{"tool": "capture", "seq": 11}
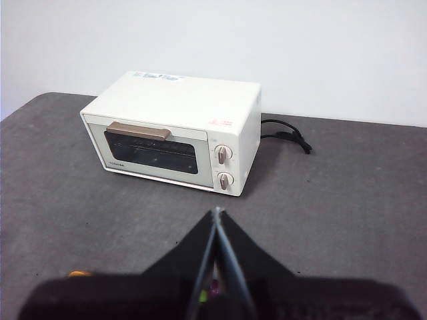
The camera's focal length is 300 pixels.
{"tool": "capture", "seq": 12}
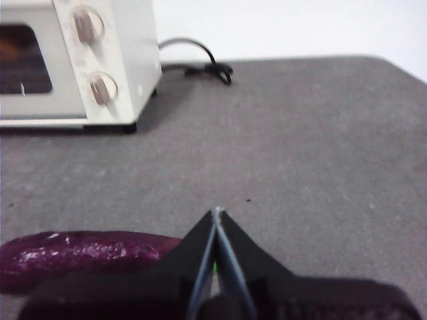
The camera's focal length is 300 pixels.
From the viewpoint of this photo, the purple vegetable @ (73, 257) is 8.7 inches away.
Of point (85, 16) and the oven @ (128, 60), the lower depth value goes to point (85, 16).
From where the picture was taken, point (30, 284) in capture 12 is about 8.6 inches away.
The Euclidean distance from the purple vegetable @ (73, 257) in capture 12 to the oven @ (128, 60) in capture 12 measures 10.2 inches.
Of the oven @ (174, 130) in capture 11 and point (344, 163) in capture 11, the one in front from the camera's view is the oven @ (174, 130) in capture 11.
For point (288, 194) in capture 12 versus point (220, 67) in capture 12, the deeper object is point (220, 67) in capture 12.
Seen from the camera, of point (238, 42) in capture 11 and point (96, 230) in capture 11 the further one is point (238, 42) in capture 11.
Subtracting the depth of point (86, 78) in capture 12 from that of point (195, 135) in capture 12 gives 2.5 inches.
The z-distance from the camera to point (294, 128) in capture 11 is 34.0 inches.
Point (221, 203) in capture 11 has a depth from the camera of 27.6 inches.
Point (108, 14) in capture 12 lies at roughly 13.3 inches from the camera.
